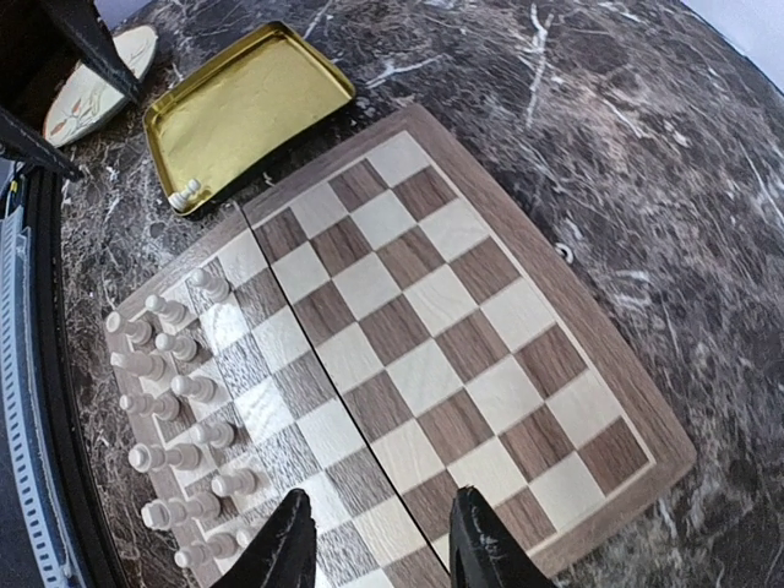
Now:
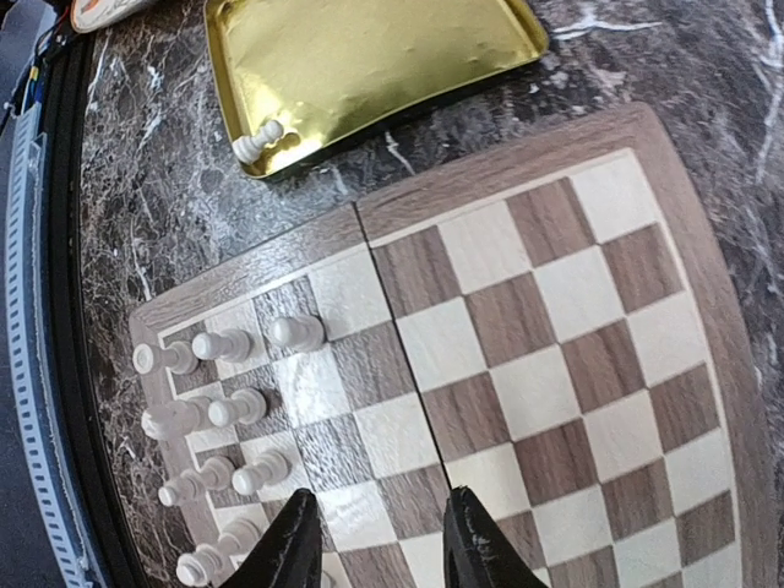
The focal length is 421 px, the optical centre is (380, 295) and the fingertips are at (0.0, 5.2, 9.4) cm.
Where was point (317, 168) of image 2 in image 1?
[224, 204]
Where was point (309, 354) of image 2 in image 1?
[221, 303]
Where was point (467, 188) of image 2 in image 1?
[305, 181]
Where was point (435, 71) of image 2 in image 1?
[289, 128]
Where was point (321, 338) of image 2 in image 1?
[227, 290]
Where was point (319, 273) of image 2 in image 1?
[224, 253]
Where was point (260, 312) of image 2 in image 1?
[190, 288]
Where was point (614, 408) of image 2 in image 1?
[426, 282]
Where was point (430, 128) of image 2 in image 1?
[290, 163]
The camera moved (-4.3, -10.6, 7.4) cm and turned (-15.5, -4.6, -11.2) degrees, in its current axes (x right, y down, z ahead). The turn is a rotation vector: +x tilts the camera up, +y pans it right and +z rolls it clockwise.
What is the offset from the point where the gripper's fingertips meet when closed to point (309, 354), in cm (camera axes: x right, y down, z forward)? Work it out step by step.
Same point in image 1: (221, 303)
Lens distortion: small
With the camera's turn undone = (221, 303) rotated by (15.5, 4.6, 11.2) degrees = (266, 160)
Parallax in y = 160 - 354 = -194 px
Pixels from centre = 160 - 295 = -135 px
Depth = (focal length × move down - pixels from centre × move ahead) / parallax = (421 × (-10.6) - (-135) × 7.4) / (-194) = (-4462.6 - (-999)) / (-194) = -3463.6 / (-194) = 17.9 cm
Right of the camera = (x - centre x) × depth / focal length = (309 - 380) × 17.9 / 421 = -3.0 cm
Down from the camera = (y - centre y) × depth / focal length = (354 - 295) × 17.9 / 421 = 2.5 cm
From the fingertips = (right, down, depth) - fingertips = (-3.0, 2.5, 17.9) - (0.0, 5.2, 9.4) = (-3.0, -2.7, 8.5) cm
Between the fingers? no
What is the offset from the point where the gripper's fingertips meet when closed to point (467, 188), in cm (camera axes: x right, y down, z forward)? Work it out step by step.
Same point in image 1: (305, 181)
Lens distortion: small
With the camera's turn undone = (305, 181) rotated by (15.5, 4.6, 11.2) degrees = (370, 37)
Parallax in y = 37 - 188 = -151 px
Pixels from centre = 37 - 295 = -258 px
Depth = (focal length × move down - pixels from centre × move ahead) / parallax = (421 × (-10.6) - (-258) × 7.4) / (-151) = (-4462.6 - (-1909.2)) / (-151) = -2553.4 / (-151) = 16.9 cm
Right of the camera ≈ 3.6 cm
Down from the camera ≈ -4.5 cm
From the fingertips = (right, down, depth) - fingertips = (3.6, -4.5, 16.9) - (0.0, 5.2, 9.4) = (3.6, -9.7, 7.5) cm
Between the fingers? no
